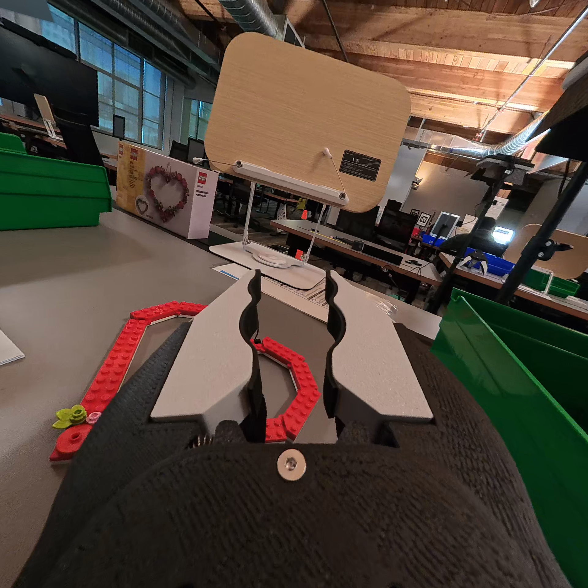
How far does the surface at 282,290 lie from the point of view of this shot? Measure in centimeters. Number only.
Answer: 41.3
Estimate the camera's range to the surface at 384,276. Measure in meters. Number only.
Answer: 1.626
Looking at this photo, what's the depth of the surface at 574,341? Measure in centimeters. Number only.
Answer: 28.1
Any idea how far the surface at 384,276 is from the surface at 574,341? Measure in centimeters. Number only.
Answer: 138.4
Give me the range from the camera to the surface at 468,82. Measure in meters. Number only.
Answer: 4.146
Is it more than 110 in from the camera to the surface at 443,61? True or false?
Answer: true
